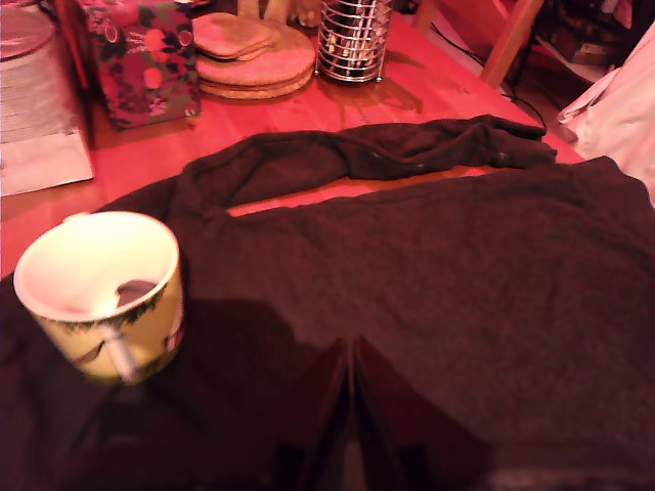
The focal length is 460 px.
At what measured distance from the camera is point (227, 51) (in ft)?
1.756

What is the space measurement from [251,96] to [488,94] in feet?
1.040

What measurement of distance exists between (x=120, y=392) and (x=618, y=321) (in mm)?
360

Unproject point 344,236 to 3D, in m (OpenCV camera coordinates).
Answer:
(0.012, -0.011, 0.399)

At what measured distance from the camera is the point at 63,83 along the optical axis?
39.0 centimetres

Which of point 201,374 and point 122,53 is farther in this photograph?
point 122,53

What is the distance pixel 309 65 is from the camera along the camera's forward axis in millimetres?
578

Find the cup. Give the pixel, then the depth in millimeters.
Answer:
(98, 293), 298 millimeters

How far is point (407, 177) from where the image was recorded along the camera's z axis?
47.2 centimetres

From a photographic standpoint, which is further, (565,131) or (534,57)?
(534,57)

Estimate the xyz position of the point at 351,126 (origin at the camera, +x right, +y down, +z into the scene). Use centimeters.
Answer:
(2.4, -14.4, 54.0)

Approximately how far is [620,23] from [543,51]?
50.9 cm

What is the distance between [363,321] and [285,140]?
209 mm

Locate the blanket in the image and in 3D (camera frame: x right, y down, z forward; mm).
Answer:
(461,286), at (105, 30, 373)

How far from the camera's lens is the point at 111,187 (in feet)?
1.393

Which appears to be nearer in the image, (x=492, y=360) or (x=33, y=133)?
(x=492, y=360)

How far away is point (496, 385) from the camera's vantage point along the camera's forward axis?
0.315m

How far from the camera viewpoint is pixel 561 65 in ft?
7.405

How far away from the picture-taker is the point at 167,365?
11.83 inches
